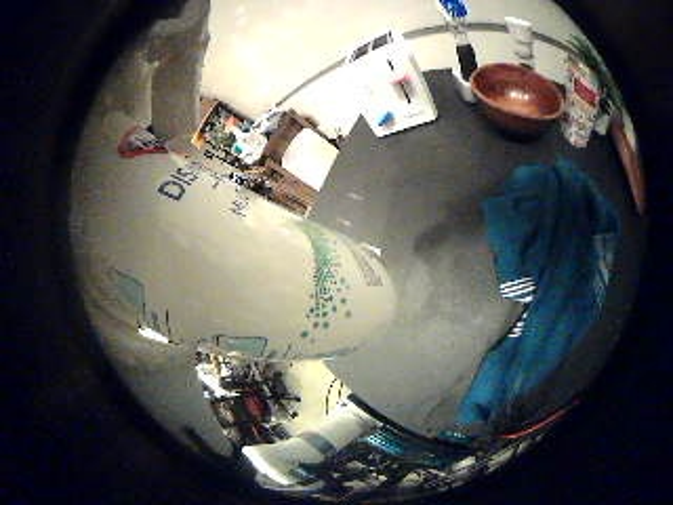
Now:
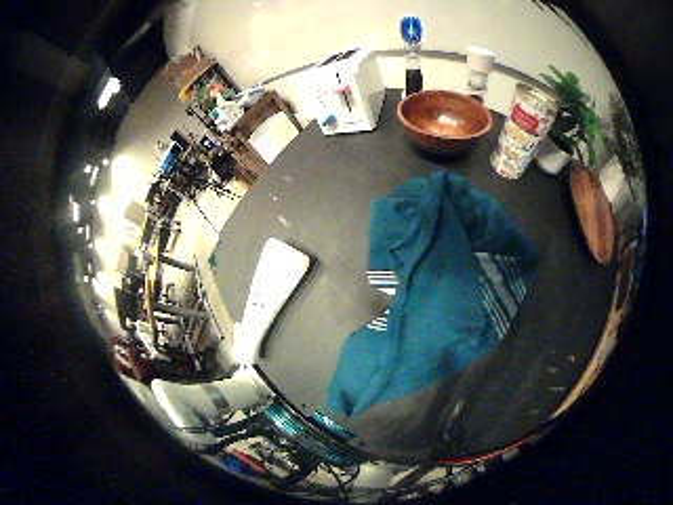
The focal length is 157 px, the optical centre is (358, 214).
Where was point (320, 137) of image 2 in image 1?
[375, 141]
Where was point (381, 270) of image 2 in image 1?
[520, 278]
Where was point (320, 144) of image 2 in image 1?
[378, 149]
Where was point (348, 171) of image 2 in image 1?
[432, 172]
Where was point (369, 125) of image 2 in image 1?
[431, 114]
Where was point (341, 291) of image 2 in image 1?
[472, 313]
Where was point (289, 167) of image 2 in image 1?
[350, 182]
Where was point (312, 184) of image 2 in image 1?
[391, 196]
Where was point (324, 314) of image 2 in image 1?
[455, 342]
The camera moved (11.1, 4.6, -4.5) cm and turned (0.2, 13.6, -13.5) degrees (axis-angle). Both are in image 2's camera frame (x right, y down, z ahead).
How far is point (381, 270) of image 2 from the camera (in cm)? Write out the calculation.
Match in image 1: (520, 278)
Lens distortion: too large to triangulate
Estimated depth ~ 22.9 cm
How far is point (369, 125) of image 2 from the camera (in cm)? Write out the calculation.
Match in image 1: (431, 114)
Lens distortion: too large to triangulate
Estimated depth ~ 37.3 cm
